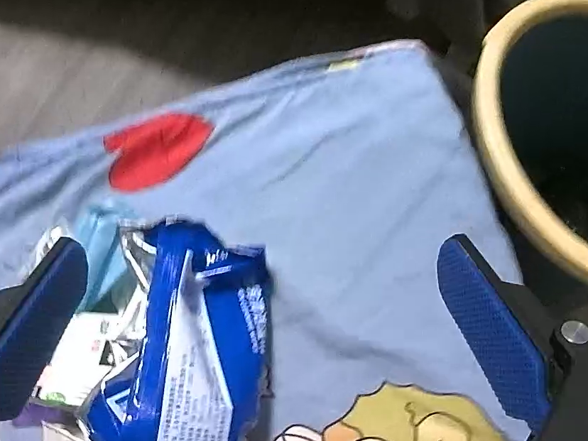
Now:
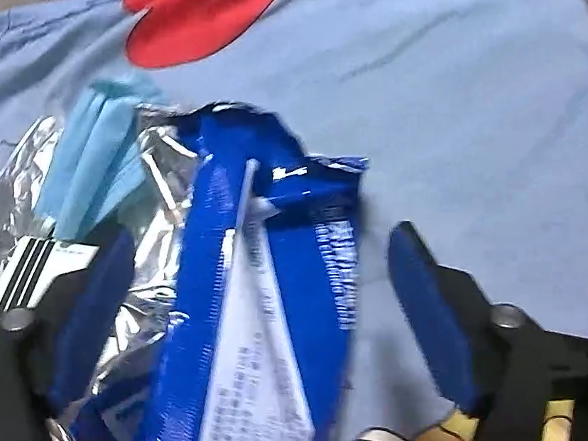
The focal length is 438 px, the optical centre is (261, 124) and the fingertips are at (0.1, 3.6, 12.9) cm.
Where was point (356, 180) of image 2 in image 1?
[259, 260]
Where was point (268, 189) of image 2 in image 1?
[203, 267]
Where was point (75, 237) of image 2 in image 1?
[84, 308]
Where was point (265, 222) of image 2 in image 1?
[203, 289]
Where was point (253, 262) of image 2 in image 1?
[193, 312]
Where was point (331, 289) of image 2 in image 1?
[247, 328]
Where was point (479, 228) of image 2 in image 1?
[352, 285]
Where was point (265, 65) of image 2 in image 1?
[204, 185]
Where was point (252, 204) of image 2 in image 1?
[190, 277]
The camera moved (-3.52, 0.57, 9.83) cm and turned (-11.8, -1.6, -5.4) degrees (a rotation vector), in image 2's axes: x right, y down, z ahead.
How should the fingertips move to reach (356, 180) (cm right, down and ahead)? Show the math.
In image 1: (259, 260)
Lens distortion: small
Without the rotation = (259, 260) rotated by (11.8, 1.6, 5.4) degrees = (263, 166)
Disparity in x = 263 - 356 = -93 px
Pixels from centre = 263 - 261 = 2 px
Depth = (focal length × move right - pixels from centre × move ahead) / disparity = (438 × (-3.52) - 2 × 9.83) / (-93) = (-1541.76 - 19.66) / (-93) = -1561.42 / (-93) = 16.8 cm
Right of the camera = (x - centre x) × depth / focal length = (356 - 261) × 16.8 / 438 = 3.6 cm
Down from the camera = (y - centre y) × depth / focal length = (180 - 124) × 16.8 / 438 = 2.1 cm
Offset = (right, down, depth) - fingertips = (3.6, 2.1, 16.8) - (0.1, 3.6, 12.9) = (3.5, -1.5, 3.9) cm
Between the fingers? no
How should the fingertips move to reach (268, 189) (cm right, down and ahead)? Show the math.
In image 1: (203, 267)
Lens distortion: too large to triangulate
Estimated depth ≈ 15.5 cm
Right of the camera = (x - centre x) × depth / focal length = (268 - 261) × 15.5 / 438 = 0.2 cm
Down from the camera = (y - centre y) × depth / focal length = (189 - 124) × 15.5 / 438 = 2.3 cm
Offset = (right, down, depth) - fingertips = (0.2, 2.3, 15.5) - (0.1, 3.6, 12.9) = (0.1, -1.3, 2.6) cm
Between the fingers? no
